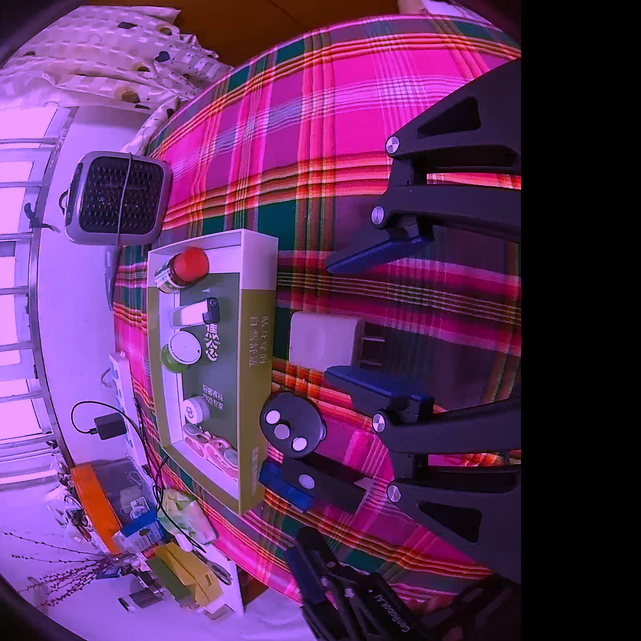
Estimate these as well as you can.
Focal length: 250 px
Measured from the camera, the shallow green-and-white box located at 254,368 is 164 mm away.
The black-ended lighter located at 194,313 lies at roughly 220 mm from the camera.
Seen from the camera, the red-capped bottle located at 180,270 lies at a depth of 202 mm.
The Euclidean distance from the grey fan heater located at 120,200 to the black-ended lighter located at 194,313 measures 167 mm.
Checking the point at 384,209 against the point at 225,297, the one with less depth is the point at 384,209.
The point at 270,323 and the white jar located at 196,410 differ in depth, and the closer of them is the point at 270,323.
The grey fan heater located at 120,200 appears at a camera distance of 218 mm.
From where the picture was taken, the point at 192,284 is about 236 mm away.
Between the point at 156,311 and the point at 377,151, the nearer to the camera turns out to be the point at 377,151.
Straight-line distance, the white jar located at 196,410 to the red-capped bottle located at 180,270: 134 mm.
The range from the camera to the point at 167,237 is 270 mm.
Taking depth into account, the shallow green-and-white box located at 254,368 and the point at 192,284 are 120 mm apart.
